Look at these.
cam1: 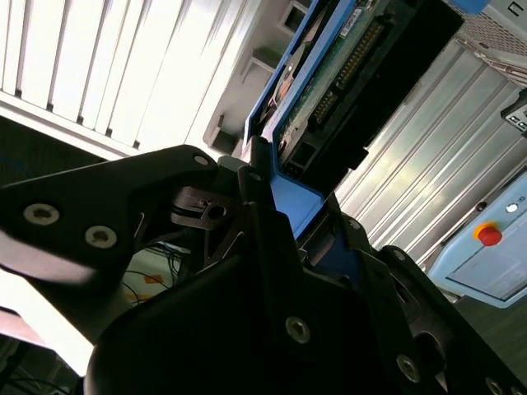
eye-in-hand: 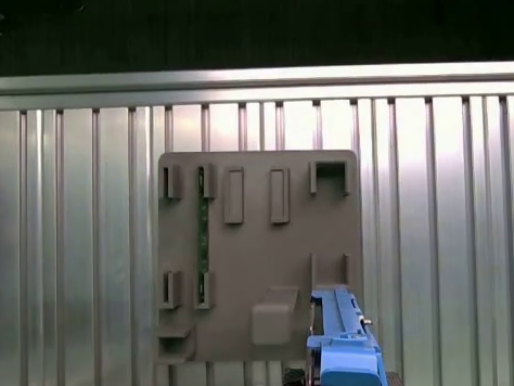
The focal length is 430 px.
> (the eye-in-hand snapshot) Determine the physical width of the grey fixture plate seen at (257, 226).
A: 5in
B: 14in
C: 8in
C
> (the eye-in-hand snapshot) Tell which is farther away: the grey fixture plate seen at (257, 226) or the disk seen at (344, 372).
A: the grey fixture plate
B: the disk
A
